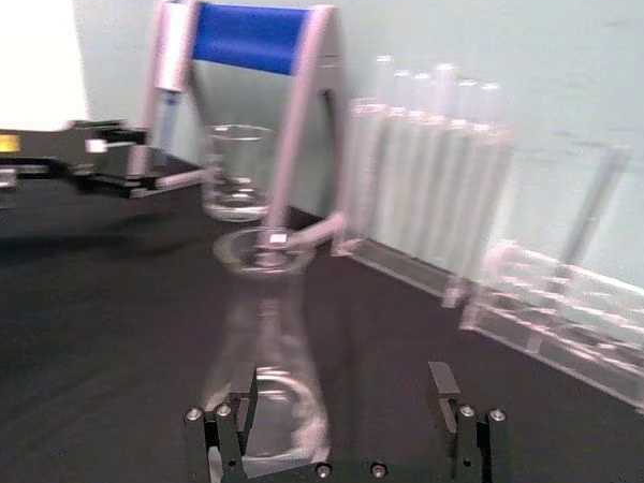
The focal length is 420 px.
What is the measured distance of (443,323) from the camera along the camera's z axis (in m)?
0.417

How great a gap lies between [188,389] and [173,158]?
59.8cm

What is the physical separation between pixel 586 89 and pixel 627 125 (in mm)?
46

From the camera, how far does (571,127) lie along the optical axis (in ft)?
1.265

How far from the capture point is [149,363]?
1.111ft

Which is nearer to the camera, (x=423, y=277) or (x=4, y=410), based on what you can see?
(x=4, y=410)

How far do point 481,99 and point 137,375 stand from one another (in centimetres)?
39.7

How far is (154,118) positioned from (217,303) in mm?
323

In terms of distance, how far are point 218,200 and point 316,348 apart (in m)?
0.287

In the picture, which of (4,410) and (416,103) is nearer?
(4,410)

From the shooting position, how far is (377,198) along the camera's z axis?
21.25 inches

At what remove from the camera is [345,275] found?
0.483m

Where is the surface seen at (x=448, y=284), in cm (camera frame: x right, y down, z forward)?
(14.2, 4.9, 47.5)

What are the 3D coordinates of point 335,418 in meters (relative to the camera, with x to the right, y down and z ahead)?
(0.010, 0.131, 0.312)

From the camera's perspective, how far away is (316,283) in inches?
18.26

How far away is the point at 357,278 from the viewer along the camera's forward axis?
0.478 metres

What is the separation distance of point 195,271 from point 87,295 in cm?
10.7

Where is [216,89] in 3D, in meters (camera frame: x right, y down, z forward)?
(-0.177, -0.254, 0.704)

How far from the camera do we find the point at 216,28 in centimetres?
51.3

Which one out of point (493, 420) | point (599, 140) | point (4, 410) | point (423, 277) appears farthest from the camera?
point (423, 277)

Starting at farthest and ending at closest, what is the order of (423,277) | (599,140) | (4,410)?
(423,277)
(599,140)
(4,410)

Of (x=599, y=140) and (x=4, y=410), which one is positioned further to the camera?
(x=599, y=140)

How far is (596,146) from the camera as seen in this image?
1.239ft
